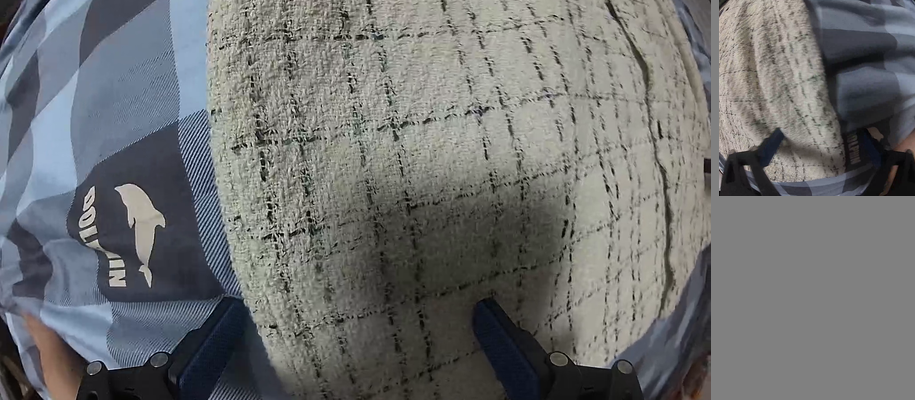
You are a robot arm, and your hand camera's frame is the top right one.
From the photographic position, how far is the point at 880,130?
0.10 m

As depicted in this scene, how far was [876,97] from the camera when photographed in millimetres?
90

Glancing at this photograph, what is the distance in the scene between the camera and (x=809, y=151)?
0.339 ft

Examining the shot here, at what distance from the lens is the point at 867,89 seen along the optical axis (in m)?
0.09

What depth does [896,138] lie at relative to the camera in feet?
0.34

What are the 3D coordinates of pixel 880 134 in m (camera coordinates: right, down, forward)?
(0.094, 0.053, 0.104)

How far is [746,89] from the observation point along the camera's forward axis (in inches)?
3.62

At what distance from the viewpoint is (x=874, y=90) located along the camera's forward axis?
0.09 metres

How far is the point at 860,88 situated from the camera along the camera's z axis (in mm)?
90

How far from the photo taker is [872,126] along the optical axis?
0.10 meters
